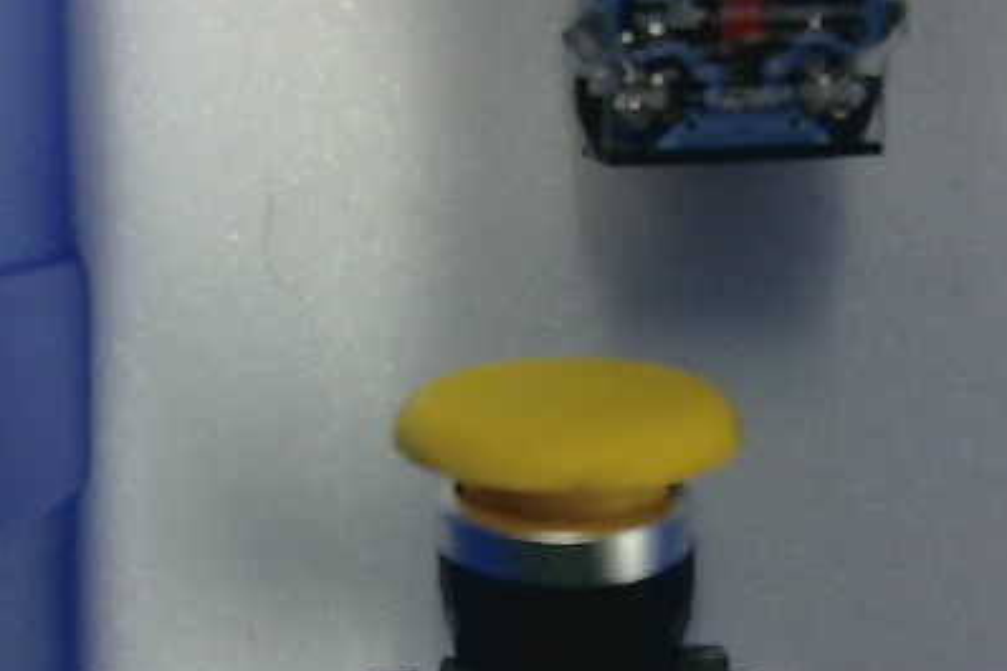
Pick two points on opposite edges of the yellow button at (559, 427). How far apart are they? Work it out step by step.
True span ≈ 4.3 cm
Endpoints: (395, 427), (737, 427)
Apparent span = 737 - 395 = 342 px
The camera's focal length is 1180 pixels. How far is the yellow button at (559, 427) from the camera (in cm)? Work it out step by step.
Distance = focal length · true span / apparent span = 1180 · 4.3 / 342 = 14.8 cm
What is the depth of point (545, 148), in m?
0.17
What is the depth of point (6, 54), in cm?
15.5
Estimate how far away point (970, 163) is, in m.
0.17
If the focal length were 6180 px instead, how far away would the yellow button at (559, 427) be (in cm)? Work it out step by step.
Distance = focal length · true span / apparent span = 6180 · 4.3 / 342 = 77.7 cm
